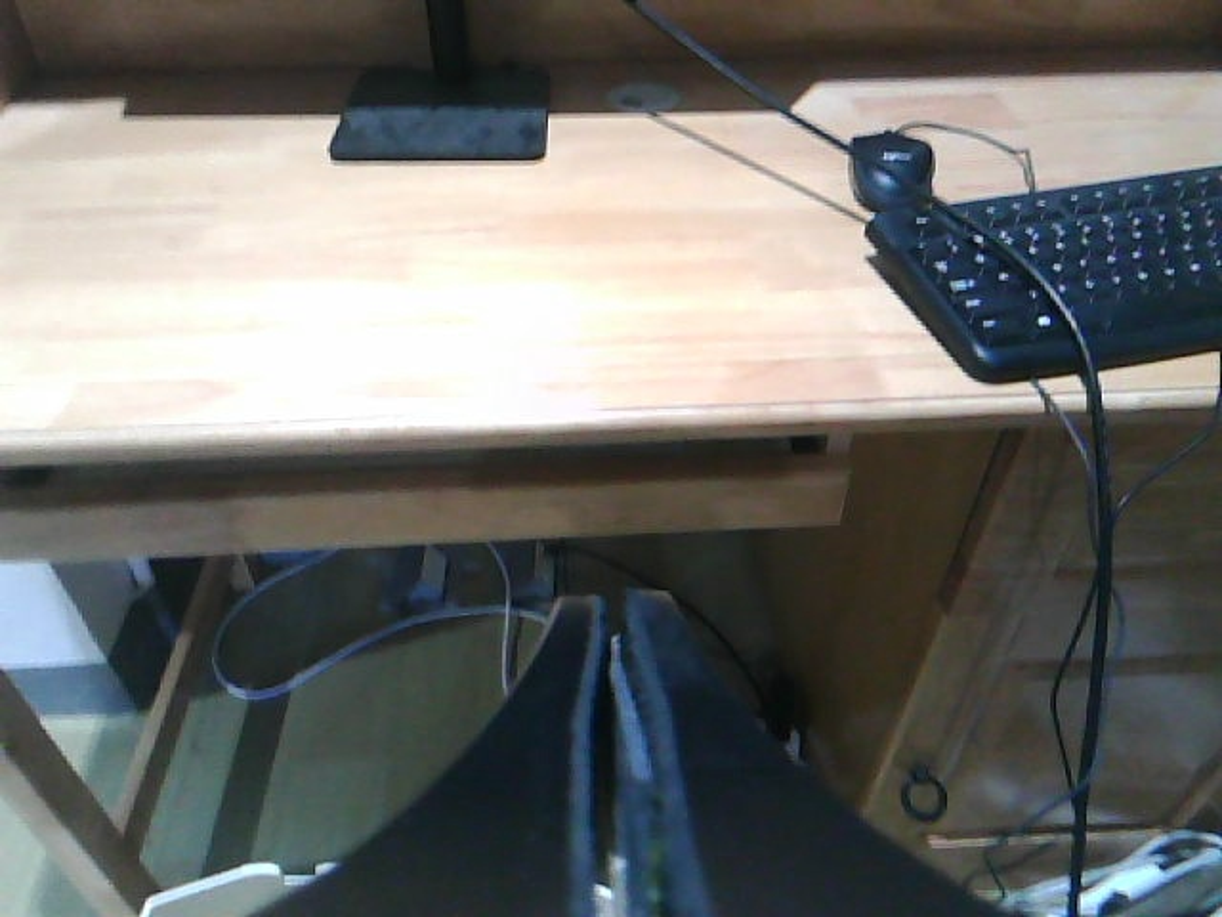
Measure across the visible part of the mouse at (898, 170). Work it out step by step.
True span ≈ 6.1 cm
Edges: (850, 170), (932, 170)
Apparent span = 932 - 850 = 82 px
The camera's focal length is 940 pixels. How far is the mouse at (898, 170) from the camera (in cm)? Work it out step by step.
Depth = focal length · true span / apparent span = 940 · 6.1 / 82 = 69.9 cm
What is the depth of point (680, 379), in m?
0.57
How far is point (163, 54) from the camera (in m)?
0.91
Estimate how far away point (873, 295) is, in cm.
63.4
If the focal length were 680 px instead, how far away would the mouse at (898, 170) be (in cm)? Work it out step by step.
Depth = focal length · true span / apparent span = 680 · 6.1 / 82 = 50.6 cm
